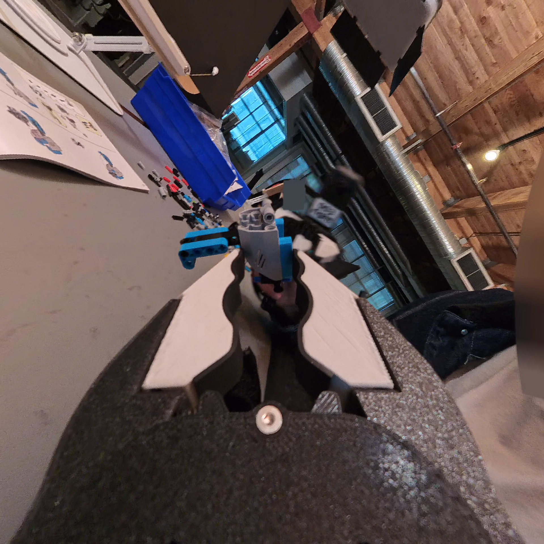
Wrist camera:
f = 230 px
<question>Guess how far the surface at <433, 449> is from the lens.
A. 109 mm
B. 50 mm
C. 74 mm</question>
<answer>B.</answer>
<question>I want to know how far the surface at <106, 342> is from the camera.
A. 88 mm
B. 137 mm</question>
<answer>B.</answer>
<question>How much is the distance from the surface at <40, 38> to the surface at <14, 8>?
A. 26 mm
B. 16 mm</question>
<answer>A.</answer>
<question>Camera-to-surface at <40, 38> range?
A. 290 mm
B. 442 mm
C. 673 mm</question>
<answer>A.</answer>
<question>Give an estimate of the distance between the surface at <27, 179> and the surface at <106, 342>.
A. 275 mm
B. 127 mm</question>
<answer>B.</answer>
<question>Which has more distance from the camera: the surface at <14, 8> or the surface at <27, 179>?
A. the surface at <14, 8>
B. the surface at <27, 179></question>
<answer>A.</answer>
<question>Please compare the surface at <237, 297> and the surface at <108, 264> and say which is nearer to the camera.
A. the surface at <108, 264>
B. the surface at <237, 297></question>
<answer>B.</answer>
